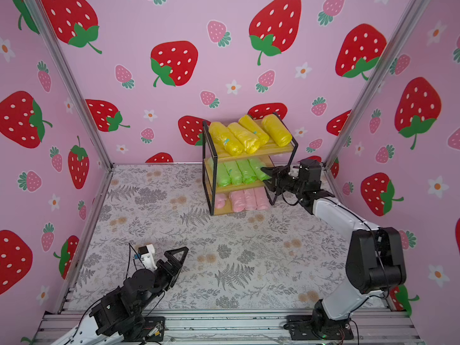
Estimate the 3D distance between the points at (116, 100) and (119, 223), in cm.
53.2
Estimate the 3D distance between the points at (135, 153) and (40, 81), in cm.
51.5
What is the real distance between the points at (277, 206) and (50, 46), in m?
1.072
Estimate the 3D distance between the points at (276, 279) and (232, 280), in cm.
16.3
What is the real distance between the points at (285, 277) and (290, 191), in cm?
33.3
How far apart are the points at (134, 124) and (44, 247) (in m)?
0.620
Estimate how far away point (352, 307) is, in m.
0.569
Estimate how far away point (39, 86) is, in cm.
77.1
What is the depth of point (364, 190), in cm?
98.1
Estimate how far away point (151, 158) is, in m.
1.244
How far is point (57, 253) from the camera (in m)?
0.851
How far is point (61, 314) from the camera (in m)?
0.811
